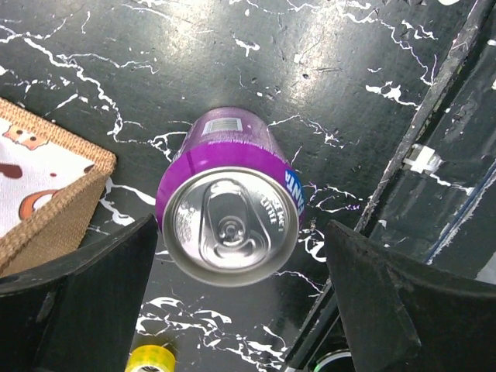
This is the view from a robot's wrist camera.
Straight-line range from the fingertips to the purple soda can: 35 mm.
